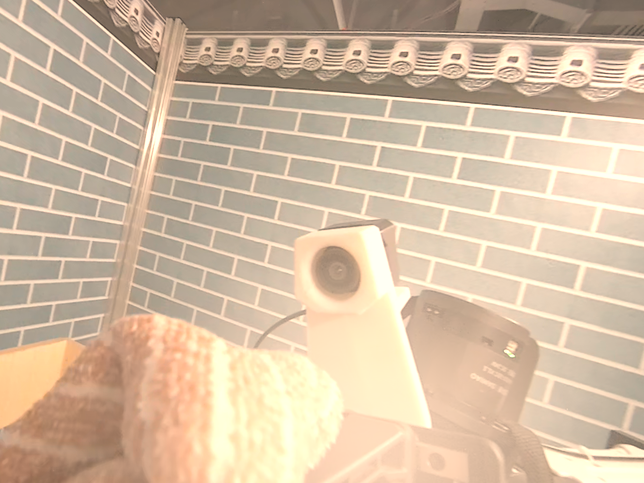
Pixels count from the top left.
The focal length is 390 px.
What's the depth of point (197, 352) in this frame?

2.8in

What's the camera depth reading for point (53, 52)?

21.0in

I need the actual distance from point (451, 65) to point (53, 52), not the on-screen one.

26.0in

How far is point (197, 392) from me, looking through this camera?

2.6in

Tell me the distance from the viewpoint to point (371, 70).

29.8in

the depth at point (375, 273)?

5.8in

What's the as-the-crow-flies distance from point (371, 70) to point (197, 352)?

30.0in

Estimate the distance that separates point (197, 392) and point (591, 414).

31.6in

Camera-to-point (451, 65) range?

28.9in

